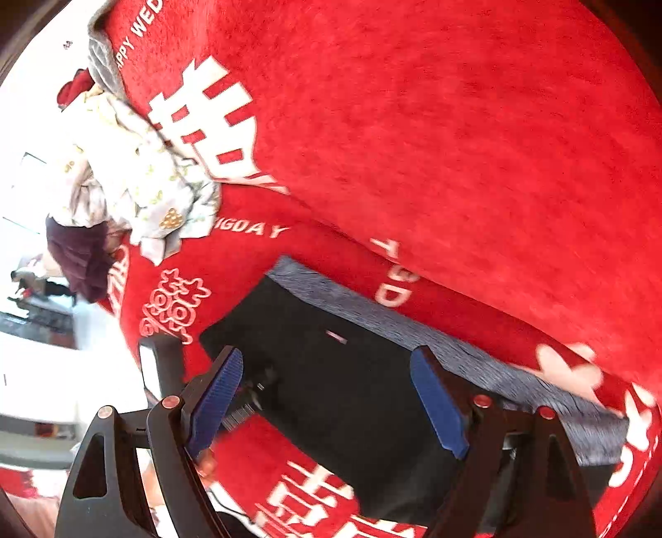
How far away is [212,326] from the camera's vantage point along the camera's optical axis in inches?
14.95

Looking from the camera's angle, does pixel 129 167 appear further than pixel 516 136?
Yes

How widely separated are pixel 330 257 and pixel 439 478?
30.5cm

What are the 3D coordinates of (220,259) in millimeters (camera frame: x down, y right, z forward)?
(-40, -185, 422)

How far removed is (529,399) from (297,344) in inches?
10.64

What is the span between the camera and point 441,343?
0.23 metres

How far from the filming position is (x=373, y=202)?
0.720 ft

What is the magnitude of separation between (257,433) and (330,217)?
0.30 metres

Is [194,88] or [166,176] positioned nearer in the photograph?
[194,88]

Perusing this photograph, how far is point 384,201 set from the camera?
208 millimetres

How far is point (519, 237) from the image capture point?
136 millimetres

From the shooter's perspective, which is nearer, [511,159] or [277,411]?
[511,159]

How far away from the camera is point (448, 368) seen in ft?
0.69

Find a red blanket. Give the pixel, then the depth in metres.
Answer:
[455,124], 0.118 metres

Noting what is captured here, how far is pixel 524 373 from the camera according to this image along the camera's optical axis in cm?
18.8

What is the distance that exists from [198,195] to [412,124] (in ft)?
1.43

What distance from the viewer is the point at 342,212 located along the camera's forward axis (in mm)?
274

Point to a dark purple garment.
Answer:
(79, 260)

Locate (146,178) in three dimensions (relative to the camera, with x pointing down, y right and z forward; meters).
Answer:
(-0.209, -0.359, 0.389)
